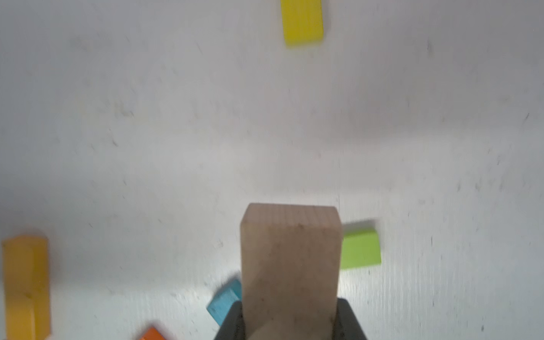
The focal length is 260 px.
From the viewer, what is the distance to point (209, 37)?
0.195 meters

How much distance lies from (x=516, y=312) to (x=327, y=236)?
232mm

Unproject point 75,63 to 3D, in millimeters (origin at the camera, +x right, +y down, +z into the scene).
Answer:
(-161, -82, 205)

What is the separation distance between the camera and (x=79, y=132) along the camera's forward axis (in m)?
0.210

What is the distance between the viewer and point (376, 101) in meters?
0.192

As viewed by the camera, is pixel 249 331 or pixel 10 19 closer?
pixel 249 331

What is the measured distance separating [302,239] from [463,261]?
19.5cm

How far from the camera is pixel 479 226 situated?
196 millimetres

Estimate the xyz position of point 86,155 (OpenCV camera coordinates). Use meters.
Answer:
(-0.156, -0.011, 0.212)

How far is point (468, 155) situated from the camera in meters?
0.192

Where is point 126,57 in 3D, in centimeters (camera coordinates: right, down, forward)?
(-11.6, -8.4, 20.1)

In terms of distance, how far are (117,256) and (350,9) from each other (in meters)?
0.264

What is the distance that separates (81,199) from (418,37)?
0.964 feet

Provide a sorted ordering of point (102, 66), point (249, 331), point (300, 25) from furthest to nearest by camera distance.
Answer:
point (102, 66), point (300, 25), point (249, 331)

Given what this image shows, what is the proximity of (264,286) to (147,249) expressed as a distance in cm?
18.0

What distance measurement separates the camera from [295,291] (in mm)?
73

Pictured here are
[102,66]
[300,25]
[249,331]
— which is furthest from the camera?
[102,66]

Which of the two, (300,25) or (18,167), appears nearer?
(300,25)

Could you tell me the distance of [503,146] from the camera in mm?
189

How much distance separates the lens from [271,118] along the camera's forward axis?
197 mm

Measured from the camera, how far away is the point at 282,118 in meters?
0.196

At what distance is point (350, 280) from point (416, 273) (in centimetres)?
5.1
